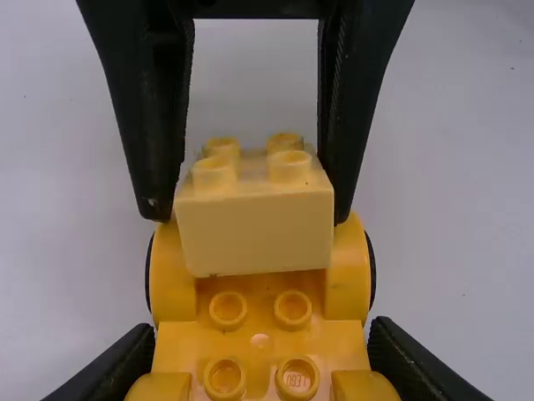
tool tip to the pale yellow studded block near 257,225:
3.8 centimeters
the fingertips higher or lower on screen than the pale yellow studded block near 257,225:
lower
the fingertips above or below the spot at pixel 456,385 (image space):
above
